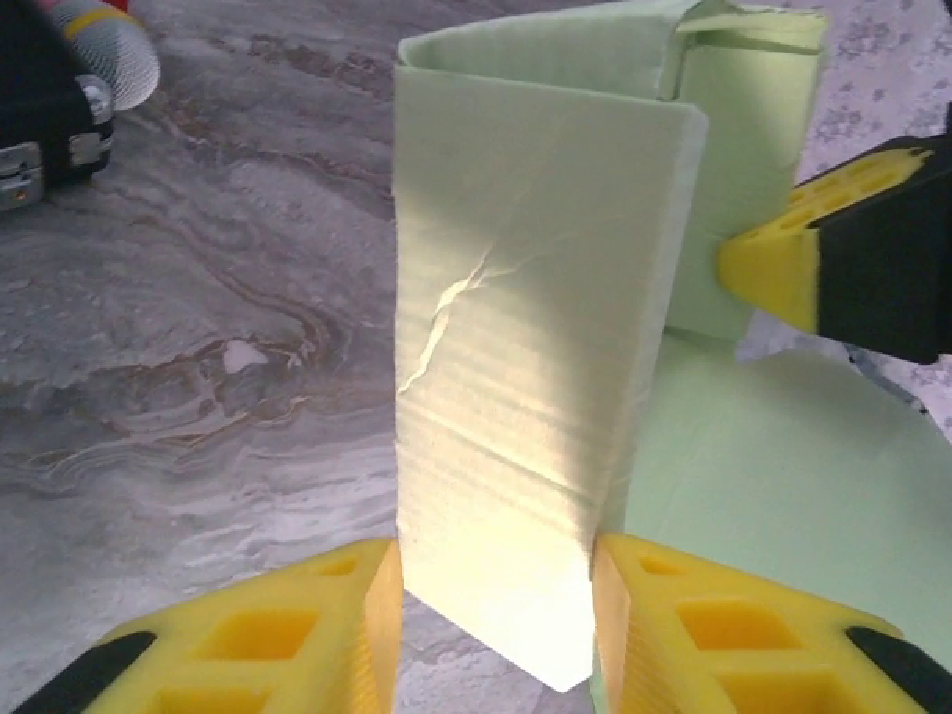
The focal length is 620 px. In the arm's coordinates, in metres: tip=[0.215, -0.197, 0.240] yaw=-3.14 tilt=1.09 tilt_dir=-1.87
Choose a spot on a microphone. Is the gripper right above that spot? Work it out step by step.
Microphone: pixel (105, 33)
Going straight down, the gripper lands at: (412, 600)
Error right in the image ≈ -0.133 m
Error up in the image ≈ 0.276 m
Image right, in the arm's axes = (cos(yaw), sin(yaw)) = (cos(-3.14), sin(-3.14)) = (-1.000, -0.002)
Image up, in the arm's axes = (-sin(yaw), cos(yaw)) = (0.002, -1.000)
Move = error right * image right + error up * image up = -0.133 * (-1.000, -0.002) + 0.276 * (0.002, -1.000) = (0.134, -0.276) m
Goal = tip + move = (0.215, -0.197) + (0.134, -0.276) = (0.349, -0.473) m
Length of the move = sqrt(0.134^2 + (-0.276)^2) = 0.307 m
Lined up (within 0.02 m)? 0.307 >= 0.02, so no
